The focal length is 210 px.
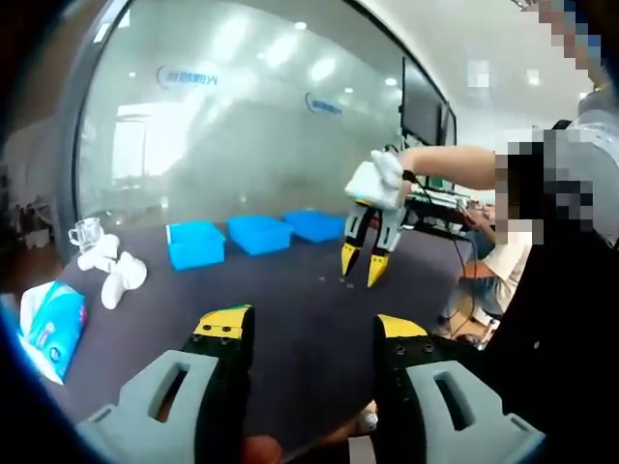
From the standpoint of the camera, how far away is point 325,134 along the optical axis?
0.936m

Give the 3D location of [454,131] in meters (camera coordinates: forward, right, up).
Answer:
(2.797, 2.481, 1.663)

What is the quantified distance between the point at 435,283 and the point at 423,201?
0.544 m

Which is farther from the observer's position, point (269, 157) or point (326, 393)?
point (269, 157)

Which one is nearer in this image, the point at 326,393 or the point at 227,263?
the point at 326,393

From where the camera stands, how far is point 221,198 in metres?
0.688

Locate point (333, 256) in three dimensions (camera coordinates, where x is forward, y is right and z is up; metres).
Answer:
(0.465, 0.040, -0.073)

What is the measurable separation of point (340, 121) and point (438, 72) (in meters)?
2.023

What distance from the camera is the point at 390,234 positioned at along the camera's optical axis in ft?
0.980

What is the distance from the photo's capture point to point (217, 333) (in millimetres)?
77

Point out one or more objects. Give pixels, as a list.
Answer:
- blue tissue pack (51,330)

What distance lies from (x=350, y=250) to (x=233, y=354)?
28.7 cm

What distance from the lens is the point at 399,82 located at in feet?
4.239

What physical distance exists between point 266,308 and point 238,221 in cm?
34.2

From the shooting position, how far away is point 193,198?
2.019 ft

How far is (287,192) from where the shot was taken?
0.880m

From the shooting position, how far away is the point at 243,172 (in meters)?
0.720

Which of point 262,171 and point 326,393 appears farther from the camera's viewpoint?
point 262,171
